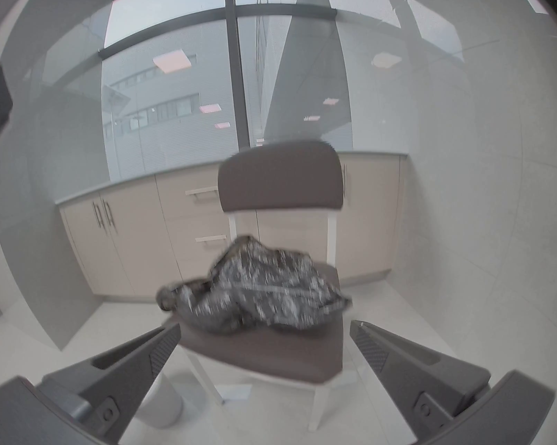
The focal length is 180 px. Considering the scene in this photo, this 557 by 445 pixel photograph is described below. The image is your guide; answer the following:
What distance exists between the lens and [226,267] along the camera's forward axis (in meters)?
0.452

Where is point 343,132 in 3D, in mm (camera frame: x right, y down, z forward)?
(495, -682, 1251)

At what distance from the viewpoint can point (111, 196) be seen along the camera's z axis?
0.686 m

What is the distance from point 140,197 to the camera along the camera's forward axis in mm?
714

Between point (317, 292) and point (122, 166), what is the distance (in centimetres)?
167.5

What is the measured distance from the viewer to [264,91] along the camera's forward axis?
3.587 feet

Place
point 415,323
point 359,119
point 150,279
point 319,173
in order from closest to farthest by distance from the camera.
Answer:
point 319,173
point 415,323
point 150,279
point 359,119

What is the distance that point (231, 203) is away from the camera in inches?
22.52

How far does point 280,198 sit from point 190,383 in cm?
79.6

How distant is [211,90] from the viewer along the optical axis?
1.062 meters

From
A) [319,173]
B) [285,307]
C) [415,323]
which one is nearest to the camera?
[285,307]

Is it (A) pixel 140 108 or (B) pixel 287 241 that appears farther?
(A) pixel 140 108

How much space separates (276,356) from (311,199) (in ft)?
1.305

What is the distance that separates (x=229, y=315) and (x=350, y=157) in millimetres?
808

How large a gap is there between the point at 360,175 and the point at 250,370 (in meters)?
0.863

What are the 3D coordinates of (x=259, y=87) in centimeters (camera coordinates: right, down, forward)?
(-11.7, -94.1, 108.0)

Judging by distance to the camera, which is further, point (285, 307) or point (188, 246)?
point (188, 246)

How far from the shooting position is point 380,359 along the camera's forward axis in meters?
0.062

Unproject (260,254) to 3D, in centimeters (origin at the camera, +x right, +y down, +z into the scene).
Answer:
(-5.0, 9.2, 50.6)

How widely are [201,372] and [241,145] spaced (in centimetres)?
118.6

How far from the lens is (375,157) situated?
2.631 feet

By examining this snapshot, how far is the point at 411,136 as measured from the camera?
0.740m

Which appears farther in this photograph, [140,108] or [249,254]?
[140,108]
